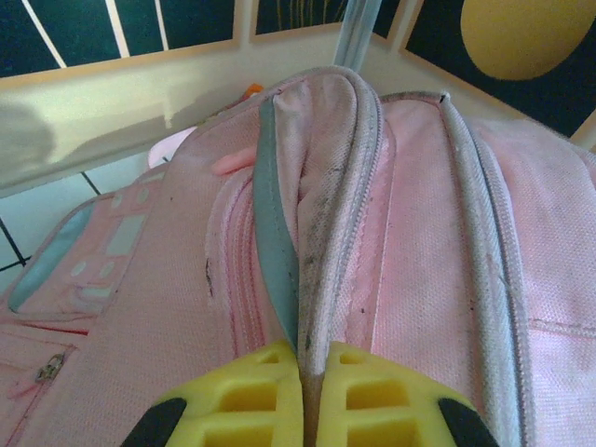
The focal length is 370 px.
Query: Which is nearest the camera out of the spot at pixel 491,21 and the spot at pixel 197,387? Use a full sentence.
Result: Comparing the spot at pixel 491,21 and the spot at pixel 197,387, the smaller distance from the camera belongs to the spot at pixel 197,387.
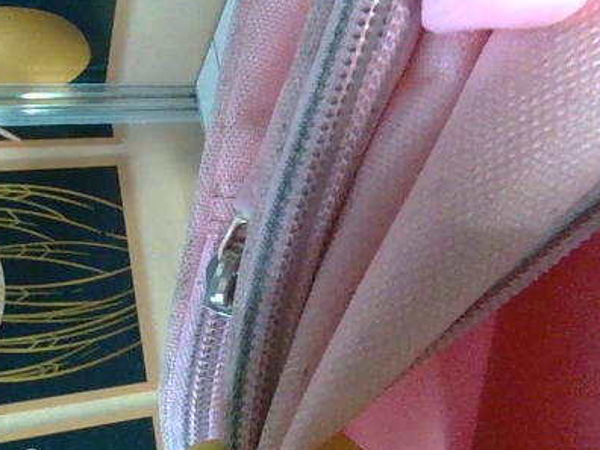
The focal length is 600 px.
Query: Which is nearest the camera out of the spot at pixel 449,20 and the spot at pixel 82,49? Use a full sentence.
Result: Comparing the spot at pixel 449,20 and the spot at pixel 82,49, the smaller distance from the camera belongs to the spot at pixel 449,20.
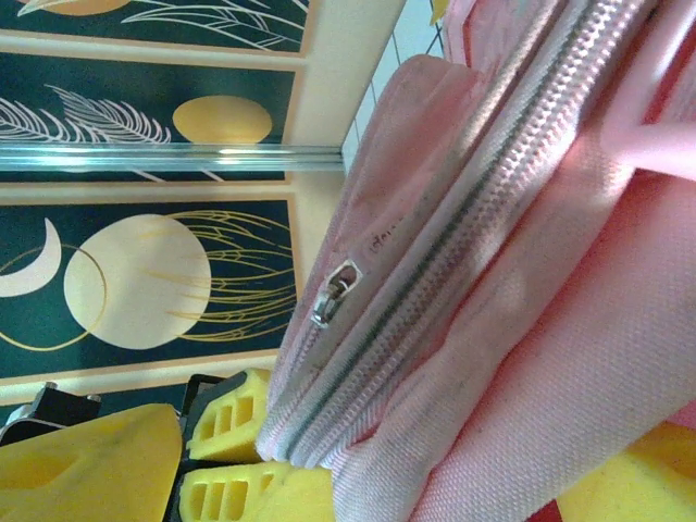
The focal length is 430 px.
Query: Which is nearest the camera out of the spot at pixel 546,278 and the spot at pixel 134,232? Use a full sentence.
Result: Comparing the spot at pixel 546,278 and the spot at pixel 134,232, the smaller distance from the camera belongs to the spot at pixel 546,278.
